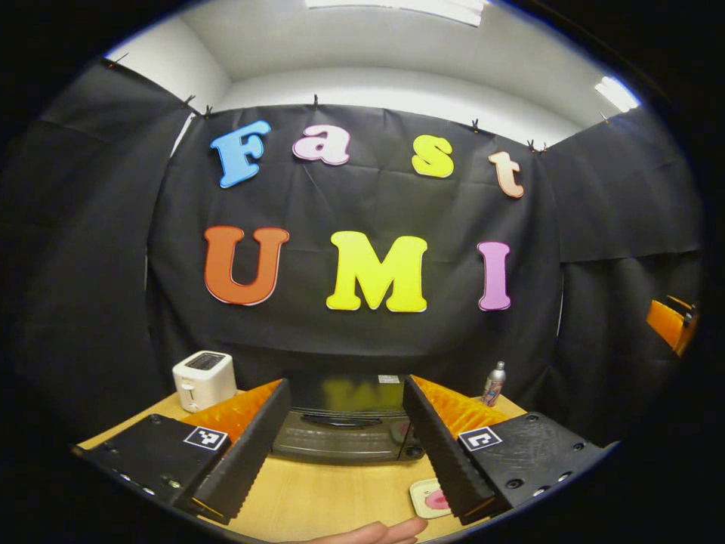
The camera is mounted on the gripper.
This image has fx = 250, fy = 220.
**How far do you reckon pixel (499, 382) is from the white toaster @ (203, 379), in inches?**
30.5 inches

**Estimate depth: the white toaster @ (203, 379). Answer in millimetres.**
410 millimetres

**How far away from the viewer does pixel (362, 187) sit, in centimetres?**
80.9 centimetres

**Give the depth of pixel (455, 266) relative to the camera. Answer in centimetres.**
79.0 centimetres

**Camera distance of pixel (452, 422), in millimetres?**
82 millimetres

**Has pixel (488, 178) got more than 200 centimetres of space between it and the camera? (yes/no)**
no

